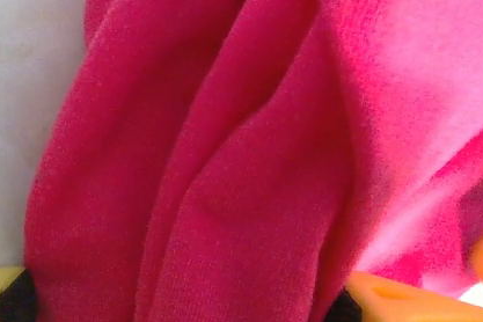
distance, fingertips to the red cloth at column 205, row 133: 0.04 m.
